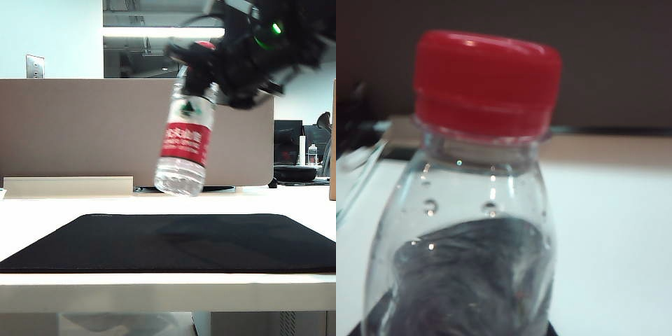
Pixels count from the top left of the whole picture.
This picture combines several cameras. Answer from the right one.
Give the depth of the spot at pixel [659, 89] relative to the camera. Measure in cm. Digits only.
48.6

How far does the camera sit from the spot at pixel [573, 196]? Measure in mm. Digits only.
449

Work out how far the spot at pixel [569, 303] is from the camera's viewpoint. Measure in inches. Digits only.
12.3

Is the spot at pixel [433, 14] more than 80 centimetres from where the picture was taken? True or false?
false

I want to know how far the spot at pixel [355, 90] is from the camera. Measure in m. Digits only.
0.717

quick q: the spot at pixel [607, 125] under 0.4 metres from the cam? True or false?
false

